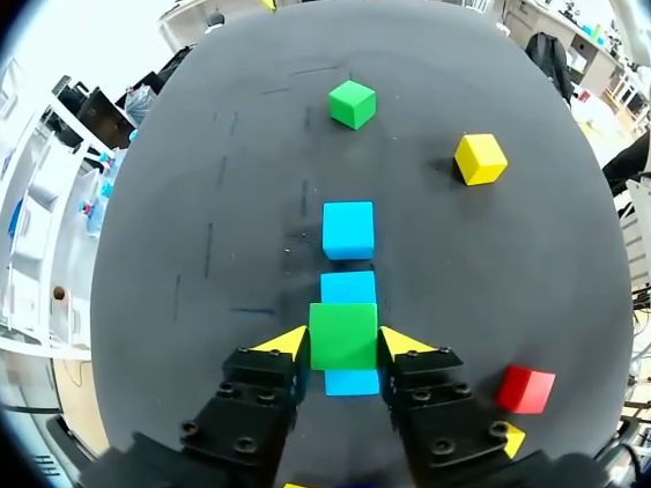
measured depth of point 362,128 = 7.9 inches
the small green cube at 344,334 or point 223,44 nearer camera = the small green cube at 344,334
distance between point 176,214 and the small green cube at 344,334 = 7.9 inches
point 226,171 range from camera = 8.3 inches
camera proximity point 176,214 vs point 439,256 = point 439,256
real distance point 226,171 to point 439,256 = 7.8 inches
